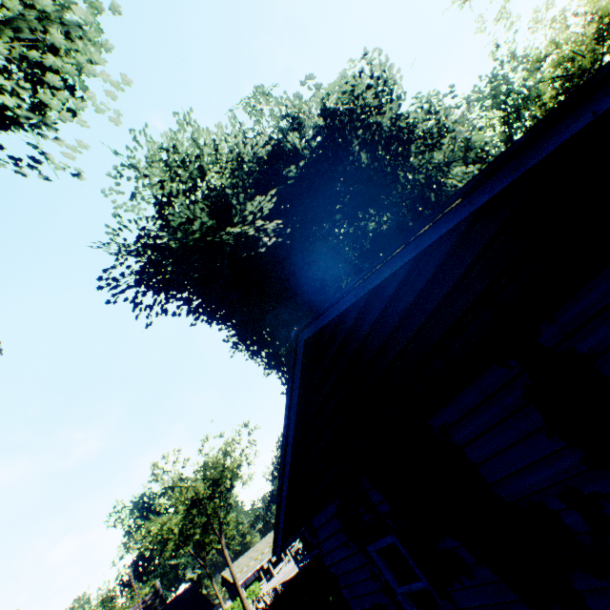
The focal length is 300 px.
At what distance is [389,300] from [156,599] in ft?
252

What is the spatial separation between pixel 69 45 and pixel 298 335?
8.34m

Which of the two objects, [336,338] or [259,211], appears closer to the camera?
[336,338]

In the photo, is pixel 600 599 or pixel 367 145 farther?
pixel 367 145

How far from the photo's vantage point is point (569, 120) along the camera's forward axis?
2102mm

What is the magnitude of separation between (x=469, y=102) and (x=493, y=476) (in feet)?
56.6

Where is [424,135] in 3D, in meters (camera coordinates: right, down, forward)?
(5.66, -8.00, 14.43)

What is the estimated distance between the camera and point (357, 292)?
3.88 m

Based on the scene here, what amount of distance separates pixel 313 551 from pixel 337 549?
108ft

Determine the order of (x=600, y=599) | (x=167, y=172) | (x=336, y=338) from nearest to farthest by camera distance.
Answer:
1. (x=600, y=599)
2. (x=336, y=338)
3. (x=167, y=172)

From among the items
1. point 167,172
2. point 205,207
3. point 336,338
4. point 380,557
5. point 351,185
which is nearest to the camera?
point 336,338

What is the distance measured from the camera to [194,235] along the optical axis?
12.2m

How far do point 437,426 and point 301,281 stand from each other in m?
12.8

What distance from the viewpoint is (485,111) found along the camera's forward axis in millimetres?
19750

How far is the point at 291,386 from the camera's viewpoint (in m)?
5.45

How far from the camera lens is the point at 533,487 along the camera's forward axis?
3.30m

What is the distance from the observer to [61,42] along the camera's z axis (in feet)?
18.9

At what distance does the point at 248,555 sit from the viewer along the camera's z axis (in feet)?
216

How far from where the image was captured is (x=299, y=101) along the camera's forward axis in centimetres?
1827

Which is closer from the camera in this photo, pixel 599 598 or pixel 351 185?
pixel 599 598

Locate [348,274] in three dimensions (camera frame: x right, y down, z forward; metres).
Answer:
(3.31, -2.29, 23.30)

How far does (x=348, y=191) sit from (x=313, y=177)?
6.77ft

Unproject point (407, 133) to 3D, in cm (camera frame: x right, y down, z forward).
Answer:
(509, -851, 1516)
